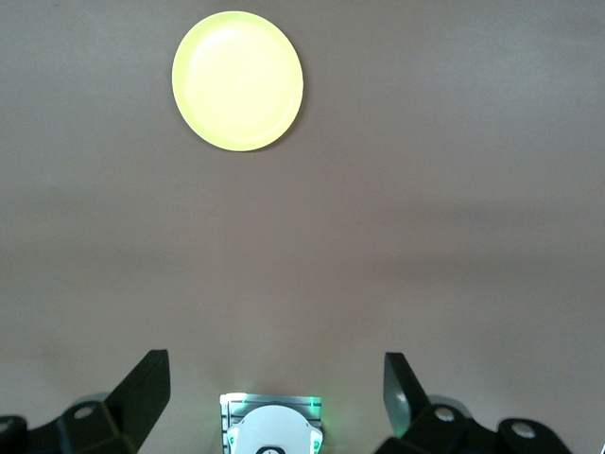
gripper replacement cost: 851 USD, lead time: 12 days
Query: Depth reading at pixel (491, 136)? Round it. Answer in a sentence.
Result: Looking through the camera, pixel (491, 136) is about 0.55 m away.
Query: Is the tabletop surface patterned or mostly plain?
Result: It's mostly plain, with only soft shading and faint smudgy bands.
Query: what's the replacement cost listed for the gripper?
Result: The gripper replacement cost is 851 USD.
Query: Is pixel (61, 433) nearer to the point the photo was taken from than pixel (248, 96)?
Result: Yes.
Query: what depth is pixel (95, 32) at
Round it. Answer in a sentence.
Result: The distance from the camera to pixel (95, 32) comes out to 0.51 m.
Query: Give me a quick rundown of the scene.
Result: The camera looks at a plain grey-brown surface with a round yellow-green plate near the top. Two black gripper fingers come in from the bottom corners, with a white and silvery part between them catching some greenish light.
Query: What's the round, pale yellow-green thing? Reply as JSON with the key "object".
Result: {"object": "plate"}
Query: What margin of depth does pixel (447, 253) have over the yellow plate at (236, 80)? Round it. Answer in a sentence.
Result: Measured from the camera, pixel (447, 253) sits behind the yellow plate at (236, 80) by 0.08 m.
